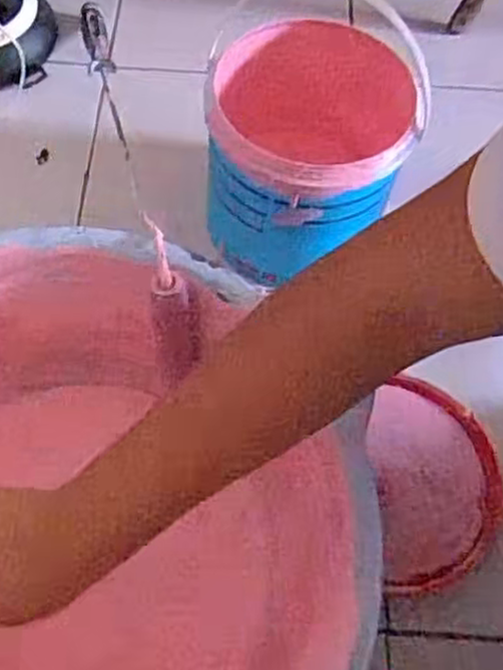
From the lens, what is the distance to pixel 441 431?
71.1 centimetres

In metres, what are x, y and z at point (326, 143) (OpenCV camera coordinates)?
(0.082, -0.214, 0.821)

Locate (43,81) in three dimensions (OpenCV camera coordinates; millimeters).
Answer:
(-252, -308, 873)

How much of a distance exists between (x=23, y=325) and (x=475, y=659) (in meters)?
0.446

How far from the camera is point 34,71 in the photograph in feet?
2.870

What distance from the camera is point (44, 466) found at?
2.327 feet

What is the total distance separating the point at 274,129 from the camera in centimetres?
80.4

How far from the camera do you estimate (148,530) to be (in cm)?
45.0

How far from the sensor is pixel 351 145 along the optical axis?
0.824 metres

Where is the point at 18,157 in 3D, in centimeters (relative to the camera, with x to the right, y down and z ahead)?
(-27.7, -21.1, 86.3)

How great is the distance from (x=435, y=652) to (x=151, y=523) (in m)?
0.296

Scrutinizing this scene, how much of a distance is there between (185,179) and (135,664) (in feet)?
1.708

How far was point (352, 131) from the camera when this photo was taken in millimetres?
814

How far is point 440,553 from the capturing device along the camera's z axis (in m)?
0.664

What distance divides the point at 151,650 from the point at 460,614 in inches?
9.75

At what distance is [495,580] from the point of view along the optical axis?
2.162ft

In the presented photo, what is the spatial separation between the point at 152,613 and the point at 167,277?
0.267 meters

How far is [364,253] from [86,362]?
1.201 ft
